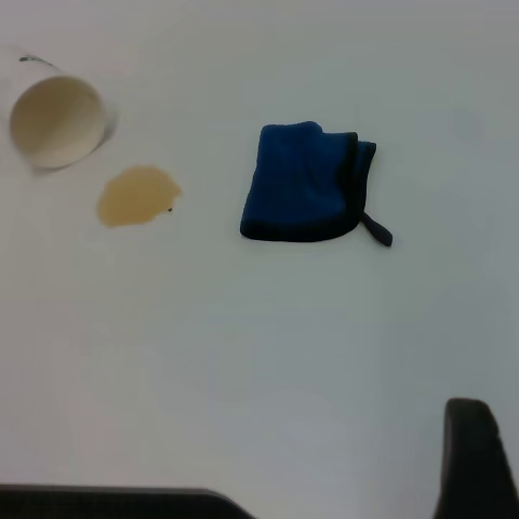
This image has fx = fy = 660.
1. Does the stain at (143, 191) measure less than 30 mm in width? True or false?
false
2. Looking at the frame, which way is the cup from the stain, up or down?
up
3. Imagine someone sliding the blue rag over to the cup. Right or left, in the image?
left
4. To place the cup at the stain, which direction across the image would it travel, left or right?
right
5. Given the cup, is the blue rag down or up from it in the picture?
down
